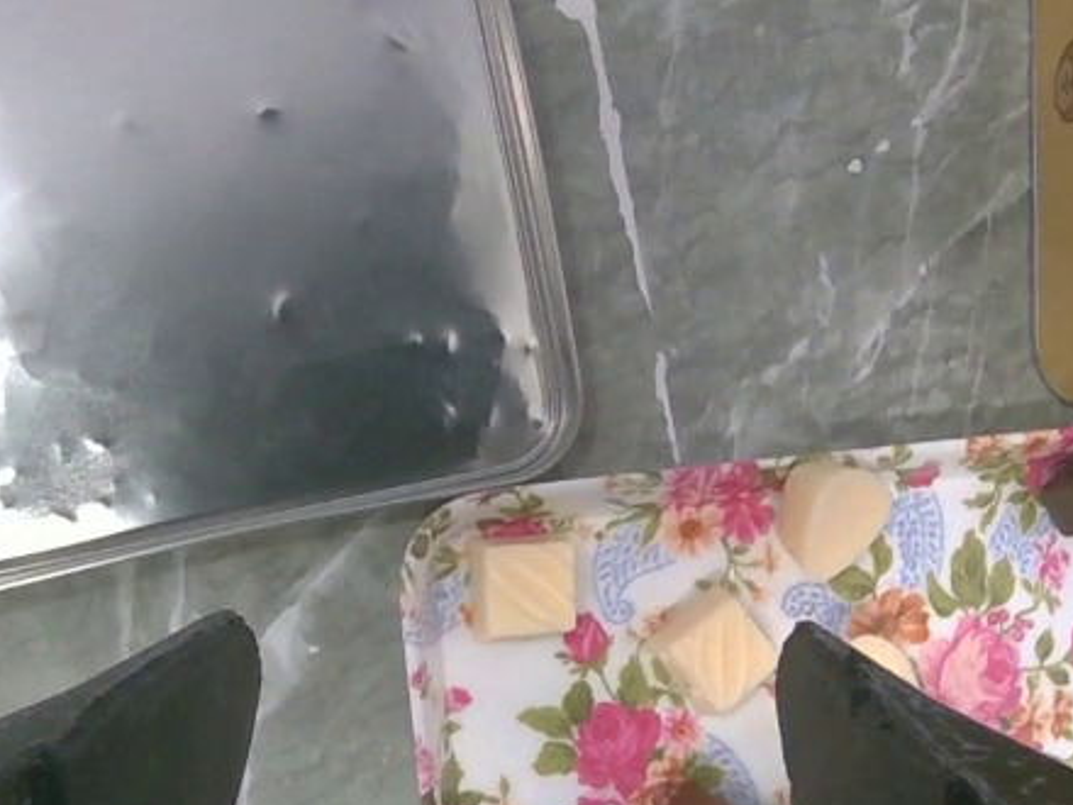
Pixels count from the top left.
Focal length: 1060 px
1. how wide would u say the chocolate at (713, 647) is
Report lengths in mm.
28 millimetres
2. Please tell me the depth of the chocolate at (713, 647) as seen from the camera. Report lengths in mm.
273 millimetres
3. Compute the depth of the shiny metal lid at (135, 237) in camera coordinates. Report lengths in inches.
10.3 inches
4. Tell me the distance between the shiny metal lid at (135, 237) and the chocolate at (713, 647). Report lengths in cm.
17.9 centimetres
